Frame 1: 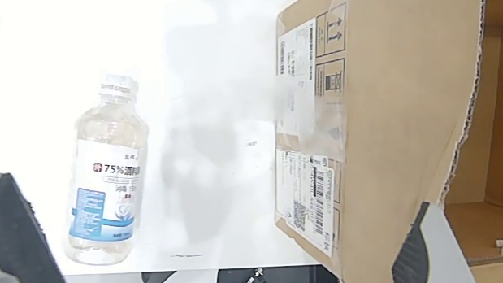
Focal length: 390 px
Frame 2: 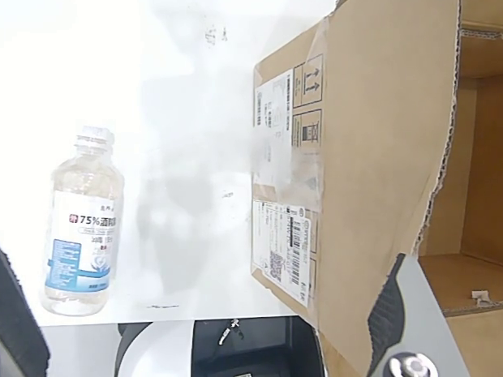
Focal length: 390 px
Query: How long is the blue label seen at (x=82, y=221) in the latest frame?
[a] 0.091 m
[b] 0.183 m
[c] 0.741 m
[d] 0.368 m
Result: [a] 0.091 m
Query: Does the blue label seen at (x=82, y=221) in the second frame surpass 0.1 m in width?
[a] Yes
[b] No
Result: [b] No
